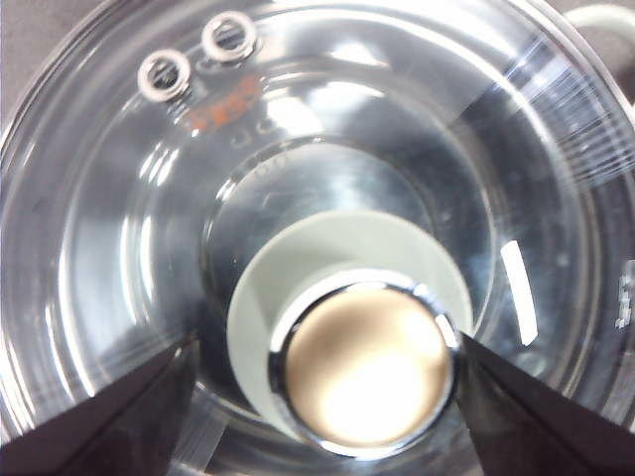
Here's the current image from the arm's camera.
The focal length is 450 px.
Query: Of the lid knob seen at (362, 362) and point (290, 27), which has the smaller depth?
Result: The lid knob seen at (362, 362).
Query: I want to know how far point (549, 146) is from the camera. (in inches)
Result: 7.1 inches.
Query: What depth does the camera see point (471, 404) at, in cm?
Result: 11.0 centimeters.
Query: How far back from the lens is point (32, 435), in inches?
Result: 3.0 inches.
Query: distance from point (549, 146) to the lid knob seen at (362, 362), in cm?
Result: 12.9 centimeters.
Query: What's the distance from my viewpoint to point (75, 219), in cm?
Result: 17.1 centimeters.
